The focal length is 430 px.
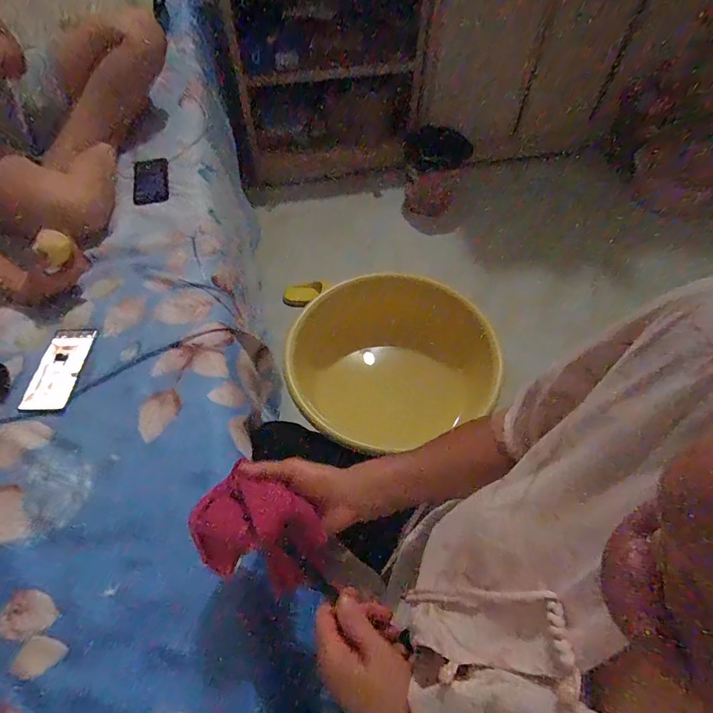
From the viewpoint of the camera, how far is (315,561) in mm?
426

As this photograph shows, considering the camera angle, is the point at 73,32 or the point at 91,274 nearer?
the point at 91,274

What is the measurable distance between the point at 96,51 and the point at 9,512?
39.58 inches

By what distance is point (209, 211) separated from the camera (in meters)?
0.969

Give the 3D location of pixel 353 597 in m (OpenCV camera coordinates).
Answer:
(-0.003, 0.230, 0.399)

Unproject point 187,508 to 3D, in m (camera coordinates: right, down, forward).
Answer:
(-0.238, 0.215, 0.597)

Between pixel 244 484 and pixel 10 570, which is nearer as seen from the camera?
pixel 244 484

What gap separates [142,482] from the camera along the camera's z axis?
23.79 inches

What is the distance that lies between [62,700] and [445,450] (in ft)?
1.618

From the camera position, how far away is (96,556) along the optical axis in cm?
54.1

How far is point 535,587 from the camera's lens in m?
0.268

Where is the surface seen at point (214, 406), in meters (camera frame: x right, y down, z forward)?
(-0.226, 0.081, 0.682)

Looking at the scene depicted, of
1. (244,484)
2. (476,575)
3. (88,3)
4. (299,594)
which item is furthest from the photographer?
(88,3)

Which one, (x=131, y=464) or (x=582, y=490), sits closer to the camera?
(x=582, y=490)

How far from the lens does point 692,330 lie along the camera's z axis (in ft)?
0.749

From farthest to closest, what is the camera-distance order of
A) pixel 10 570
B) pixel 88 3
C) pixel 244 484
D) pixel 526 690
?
pixel 88 3
pixel 10 570
pixel 244 484
pixel 526 690

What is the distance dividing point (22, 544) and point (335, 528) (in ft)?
1.391

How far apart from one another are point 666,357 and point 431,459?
0.897ft

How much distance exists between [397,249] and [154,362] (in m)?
0.860

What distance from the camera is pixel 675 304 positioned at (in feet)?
0.795

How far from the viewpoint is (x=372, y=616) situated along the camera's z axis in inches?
15.12

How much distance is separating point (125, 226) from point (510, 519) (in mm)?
958

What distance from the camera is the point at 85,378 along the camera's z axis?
2.327ft
